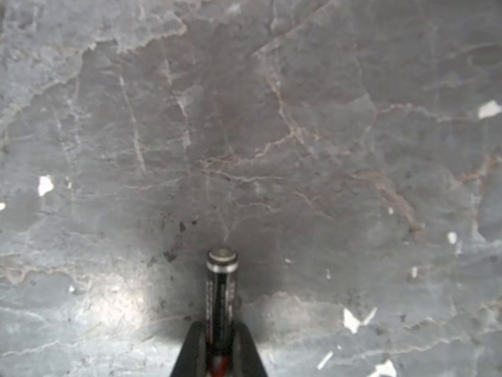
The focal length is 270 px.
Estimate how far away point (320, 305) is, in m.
0.095
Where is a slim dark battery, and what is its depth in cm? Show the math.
Location: (222, 257)
Opposite edges: (218, 355), (223, 247)
Apparent span = sqrt((223 - 218)**2 + (355 - 247)**2) = 108 px
Real span ~ 3.5 cm
Distance = focal length * real span / apparent span = 270 * 3.5 / 108 = 8.8 cm
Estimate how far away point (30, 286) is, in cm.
9.2
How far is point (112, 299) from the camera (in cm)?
9.4
